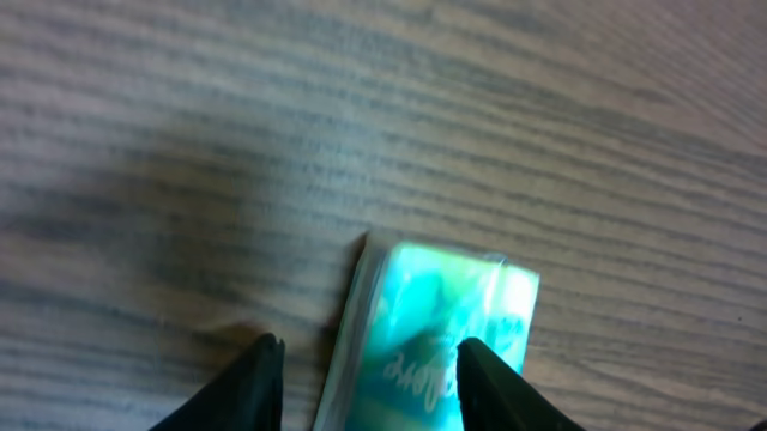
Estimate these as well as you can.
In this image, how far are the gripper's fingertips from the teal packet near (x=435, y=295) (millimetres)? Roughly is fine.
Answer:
21 mm
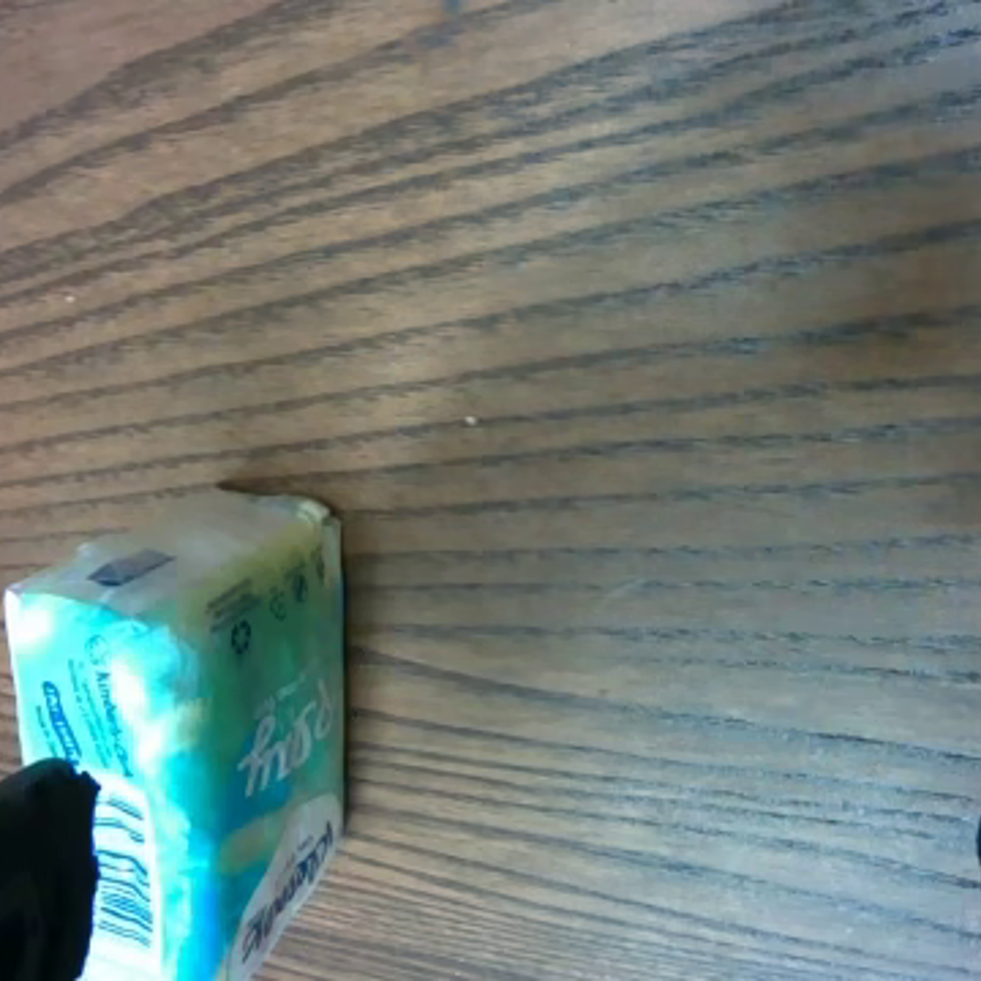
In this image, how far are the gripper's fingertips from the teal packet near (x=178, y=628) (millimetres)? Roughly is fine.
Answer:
57 mm
